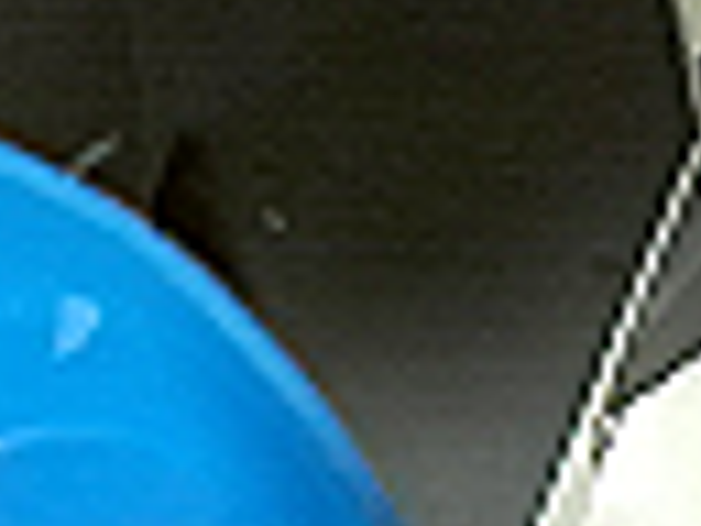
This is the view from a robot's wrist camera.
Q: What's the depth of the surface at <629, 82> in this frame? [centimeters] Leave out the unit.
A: 39.9
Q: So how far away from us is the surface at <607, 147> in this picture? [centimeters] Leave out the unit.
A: 39.9
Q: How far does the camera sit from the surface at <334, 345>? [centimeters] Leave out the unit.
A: 42.6
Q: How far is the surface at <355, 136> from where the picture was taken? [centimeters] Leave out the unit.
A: 42.9
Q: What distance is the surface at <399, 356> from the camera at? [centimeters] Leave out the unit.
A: 41.8
